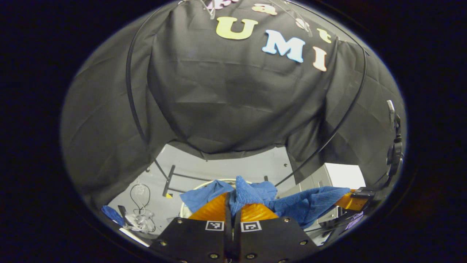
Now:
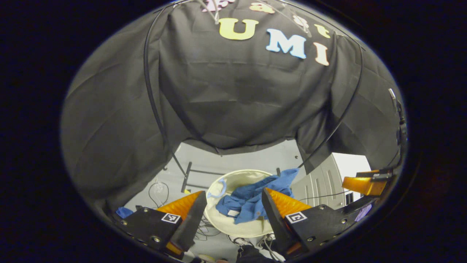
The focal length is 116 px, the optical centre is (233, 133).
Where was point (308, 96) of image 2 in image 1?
[302, 103]
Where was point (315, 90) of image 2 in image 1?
[310, 96]
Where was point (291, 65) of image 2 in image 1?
[286, 69]
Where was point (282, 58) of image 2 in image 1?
[277, 61]
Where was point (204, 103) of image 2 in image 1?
[191, 104]
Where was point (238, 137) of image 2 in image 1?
[224, 142]
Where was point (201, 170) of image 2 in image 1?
[184, 174]
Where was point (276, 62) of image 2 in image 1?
[271, 65]
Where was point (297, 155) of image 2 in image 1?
[286, 163]
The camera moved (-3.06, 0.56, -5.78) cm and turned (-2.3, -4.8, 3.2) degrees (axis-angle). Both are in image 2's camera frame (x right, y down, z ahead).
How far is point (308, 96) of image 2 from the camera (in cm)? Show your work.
Match in image 1: (302, 103)
Lens distortion: too large to triangulate
Estimated depth: about 90.0 cm
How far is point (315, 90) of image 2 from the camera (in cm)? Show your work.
Match in image 1: (310, 96)
Lens distortion: too large to triangulate
Estimated depth: about 85.5 cm
